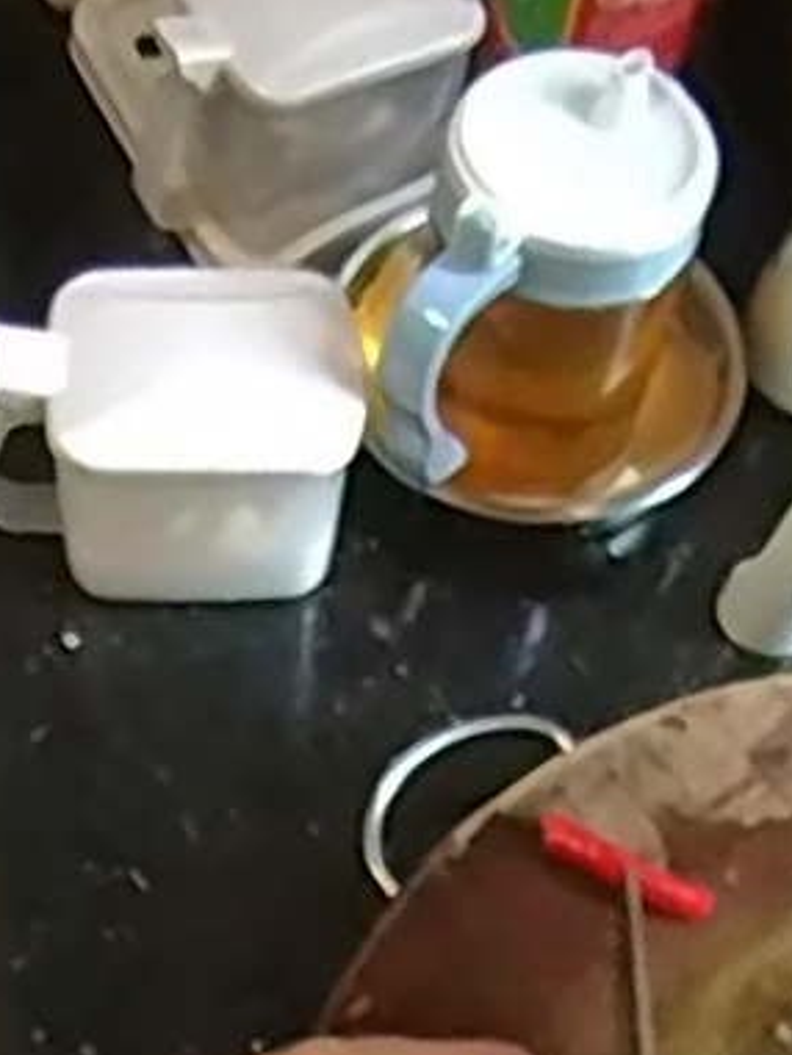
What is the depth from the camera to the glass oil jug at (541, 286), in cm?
58.1
